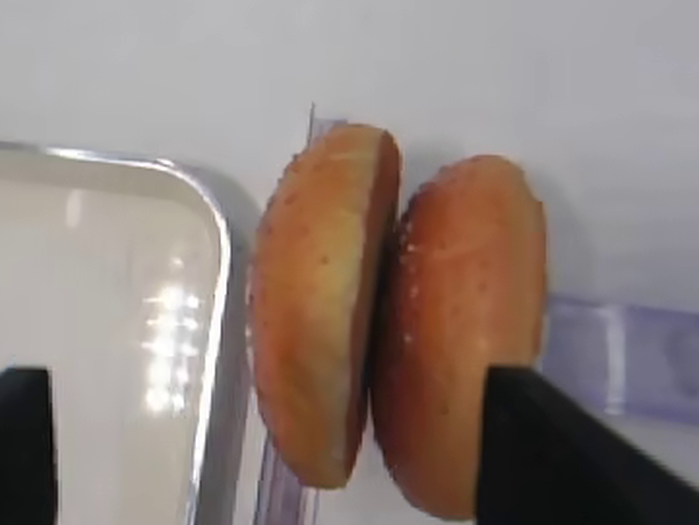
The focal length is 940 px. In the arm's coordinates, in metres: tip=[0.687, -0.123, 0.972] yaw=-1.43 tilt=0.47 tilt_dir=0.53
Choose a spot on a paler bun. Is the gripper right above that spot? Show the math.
Paler bun: at (322, 303)
Going straight down, the gripper lands at: (332, 373)
Gap right in the image: about -0.002 m
Gap up in the image: about 0.014 m
Image right, in the arm's axes = (cos(yaw), sin(yaw)) = (cos(-1.43), sin(-1.43)) = (0.140, -0.990)
Image up, in the arm's axes = (-sin(yaw), cos(yaw)) = (0.990, 0.140)
Move = gap right * image right + gap up * image up = -0.002 * (0.140, -0.990) + 0.014 * (0.990, 0.140) = (0.014, 0.004) m
New position = tip + move = (0.687, -0.123) + (0.014, 0.004) = (0.701, -0.119) m
Distance to move = sqrt(0.014^2 + 0.004^2) = 0.015 m
Lined up (within 0.02 m)? 0.015 < 0.02, so yes
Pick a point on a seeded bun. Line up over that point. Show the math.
Seeded bun: at (461, 334)
Going straight down, the gripper lands at: (332, 373)
Gap right in the image: about 0.026 m
Gap up in the image: about 0.008 m
Image right, in the arm's axes = (cos(yaw), sin(yaw)) = (cos(-1.43), sin(-1.43)) = (0.140, -0.990)
Image up, in the arm's axes = (-sin(yaw), cos(yaw)) = (0.990, 0.140)
Move = gap right * image right + gap up * image up = 0.026 * (0.140, -0.990) + 0.008 * (0.990, 0.140) = (0.012, -0.025) m
New position = tip + move = (0.687, -0.123) + (0.012, -0.025) = (0.699, -0.148) m
Distance to move = sqrt(0.012^2 + (-0.025)^2) = 0.028 m
Lined up before the move (within 0.02 m)? 0.028 >= 0.02, so no
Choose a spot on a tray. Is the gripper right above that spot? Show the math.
Tray: at (196, 380)
Going straight down, the gripper lands at: (332, 373)
Gap right in the image: about -0.056 m
Gap up in the image: about -0.013 m
Image right, in the arm's axes = (cos(yaw), sin(yaw)) = (cos(-1.43), sin(-1.43)) = (0.140, -0.990)
Image up, in the arm's axes = (-sin(yaw), cos(yaw)) = (0.990, 0.140)
Move = gap right * image right + gap up * image up = -0.056 * (0.140, -0.990) + (-0.013) * (0.990, 0.140) = (-0.021, 0.054) m
New position = tip + move = (0.687, -0.123) + (-0.021, 0.054) = (0.666, -0.069) m
Distance to move = sqrt((-0.021)^2 + 0.054^2) = 0.058 m
Lined up (within 0.02 m)? 0.058 >= 0.02, so no
